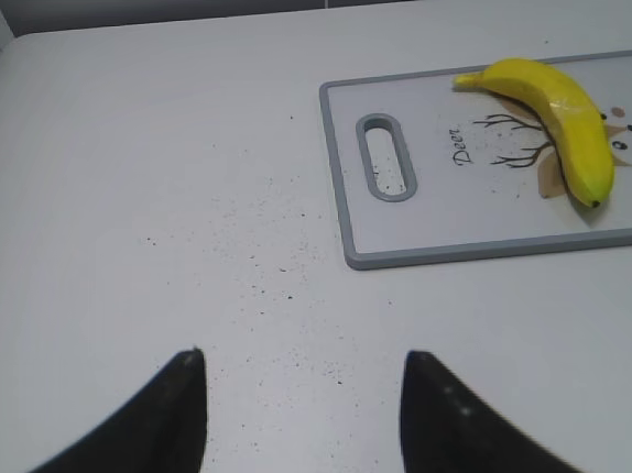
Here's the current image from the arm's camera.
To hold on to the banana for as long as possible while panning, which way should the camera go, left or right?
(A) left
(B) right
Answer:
B
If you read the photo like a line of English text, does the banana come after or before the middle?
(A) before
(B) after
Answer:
B
